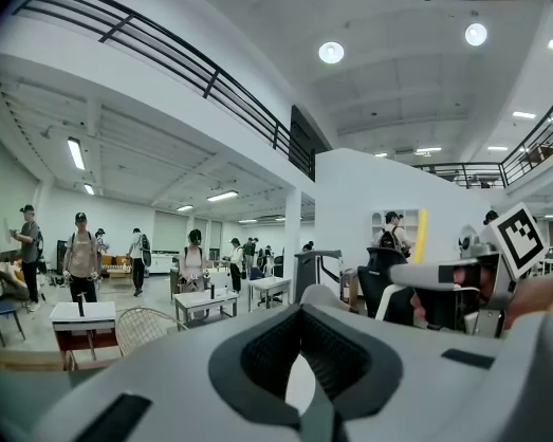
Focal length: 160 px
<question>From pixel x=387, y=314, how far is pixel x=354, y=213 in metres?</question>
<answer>About 2.75 m.</answer>
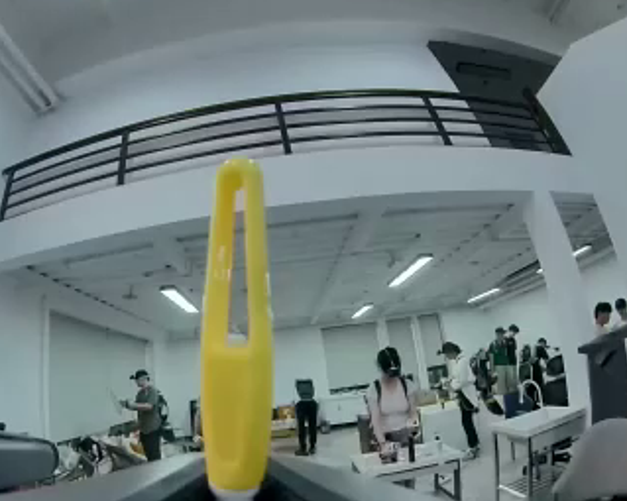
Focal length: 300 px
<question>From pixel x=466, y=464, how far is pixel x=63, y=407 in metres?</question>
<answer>About 5.40 m.</answer>
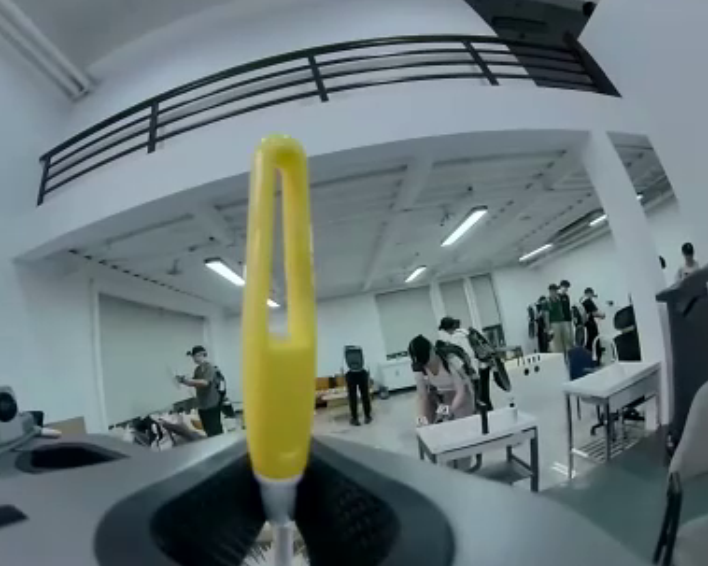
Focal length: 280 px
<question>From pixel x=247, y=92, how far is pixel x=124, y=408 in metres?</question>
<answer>About 4.09 m.</answer>
